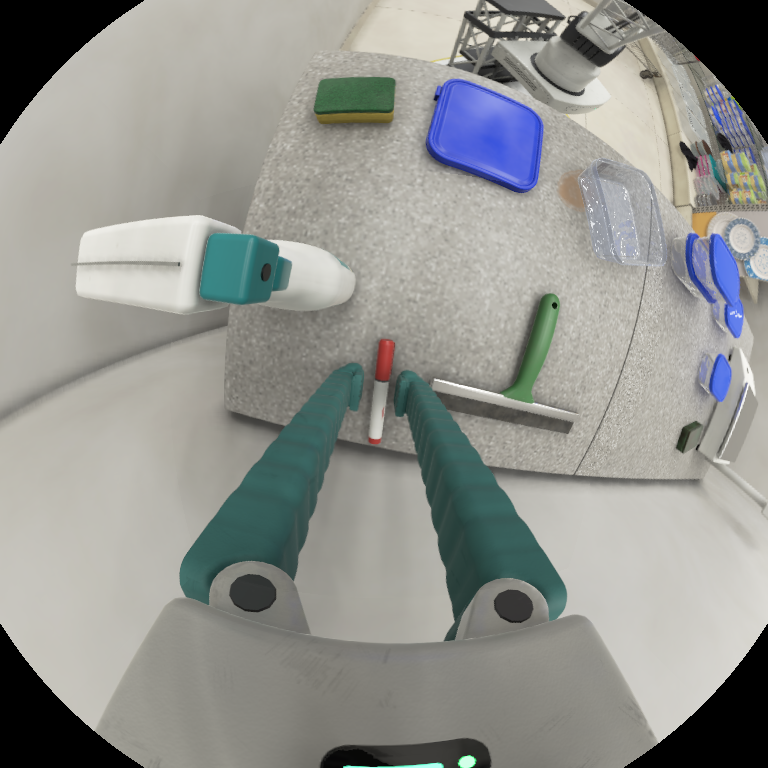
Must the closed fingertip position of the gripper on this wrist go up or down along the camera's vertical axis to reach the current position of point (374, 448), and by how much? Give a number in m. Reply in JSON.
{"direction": "down", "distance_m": 0.088}

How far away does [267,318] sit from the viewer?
0.311 m

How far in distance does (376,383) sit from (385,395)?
1.9 centimetres

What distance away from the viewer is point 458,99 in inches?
7.82

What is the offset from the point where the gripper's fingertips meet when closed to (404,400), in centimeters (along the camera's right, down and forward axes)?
(2.6, 1.1, -3.1)

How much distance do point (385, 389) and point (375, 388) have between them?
12 millimetres

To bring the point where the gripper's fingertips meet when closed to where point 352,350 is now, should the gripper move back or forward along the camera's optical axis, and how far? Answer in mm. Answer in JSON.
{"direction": "forward", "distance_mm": 22}

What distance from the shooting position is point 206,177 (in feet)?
1.527

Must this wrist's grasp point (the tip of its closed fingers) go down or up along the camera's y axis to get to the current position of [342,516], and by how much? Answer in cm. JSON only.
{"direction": "down", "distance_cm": 12.8}

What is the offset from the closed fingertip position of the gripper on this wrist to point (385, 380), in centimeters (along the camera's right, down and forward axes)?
(0.7, -0.9, 1.7)

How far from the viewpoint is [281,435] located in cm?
11.7

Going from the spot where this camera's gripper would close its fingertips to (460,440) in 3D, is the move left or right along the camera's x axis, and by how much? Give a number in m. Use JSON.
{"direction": "right", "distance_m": 0.047}

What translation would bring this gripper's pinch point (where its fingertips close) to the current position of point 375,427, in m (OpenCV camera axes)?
(-0.005, 0.049, 0.037)

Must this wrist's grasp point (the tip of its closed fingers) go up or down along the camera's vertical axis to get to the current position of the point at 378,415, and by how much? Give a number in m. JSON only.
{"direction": "down", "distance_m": 0.033}

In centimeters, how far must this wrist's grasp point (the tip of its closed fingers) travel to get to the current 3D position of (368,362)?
4.4

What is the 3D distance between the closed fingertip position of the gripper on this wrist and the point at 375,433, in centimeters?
7.0

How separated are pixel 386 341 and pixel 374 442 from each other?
5.18 inches

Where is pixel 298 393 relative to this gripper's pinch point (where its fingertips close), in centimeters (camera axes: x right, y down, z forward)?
(-10.6, 0.7, 4.0)

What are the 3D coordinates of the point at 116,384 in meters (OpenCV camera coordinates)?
(-0.478, 0.001, 0.320)

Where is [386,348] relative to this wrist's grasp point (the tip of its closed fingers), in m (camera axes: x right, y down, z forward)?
(0.008, -0.045, 0.004)
